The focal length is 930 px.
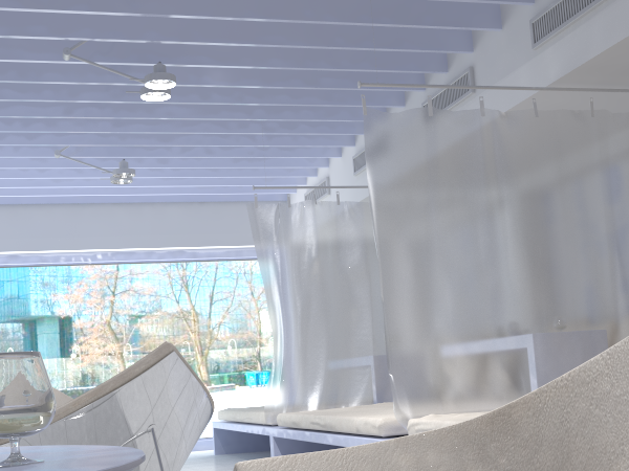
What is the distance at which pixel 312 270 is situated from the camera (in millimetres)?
6515

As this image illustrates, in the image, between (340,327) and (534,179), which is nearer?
(534,179)

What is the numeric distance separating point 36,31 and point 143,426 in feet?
8.35

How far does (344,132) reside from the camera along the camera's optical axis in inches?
281

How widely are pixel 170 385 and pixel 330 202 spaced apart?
3.66m

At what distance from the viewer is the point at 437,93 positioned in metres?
5.98

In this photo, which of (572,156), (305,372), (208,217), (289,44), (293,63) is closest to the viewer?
(572,156)

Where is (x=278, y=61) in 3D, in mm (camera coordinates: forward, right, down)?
(5565, -216, -1031)

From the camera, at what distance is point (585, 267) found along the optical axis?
4.64 metres

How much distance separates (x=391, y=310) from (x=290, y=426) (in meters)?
1.79

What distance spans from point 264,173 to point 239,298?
2997mm

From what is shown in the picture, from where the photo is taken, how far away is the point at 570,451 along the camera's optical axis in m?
1.38

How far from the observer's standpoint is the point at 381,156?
4.39m

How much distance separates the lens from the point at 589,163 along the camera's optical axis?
186 inches

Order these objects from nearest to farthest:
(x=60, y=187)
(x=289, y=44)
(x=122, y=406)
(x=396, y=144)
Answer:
(x=122, y=406) < (x=396, y=144) < (x=289, y=44) < (x=60, y=187)

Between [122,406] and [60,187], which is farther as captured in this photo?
[60,187]

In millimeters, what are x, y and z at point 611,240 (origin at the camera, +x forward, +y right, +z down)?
(4700, 1489, 26)

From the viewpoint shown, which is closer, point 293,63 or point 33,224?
point 293,63

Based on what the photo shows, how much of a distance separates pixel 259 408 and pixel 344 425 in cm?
307

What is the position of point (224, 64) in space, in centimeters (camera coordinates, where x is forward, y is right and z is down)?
(546, -52, -100)

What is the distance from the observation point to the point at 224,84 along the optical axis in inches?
229

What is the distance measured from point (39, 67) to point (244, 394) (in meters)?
6.13

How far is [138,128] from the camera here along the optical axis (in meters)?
6.68
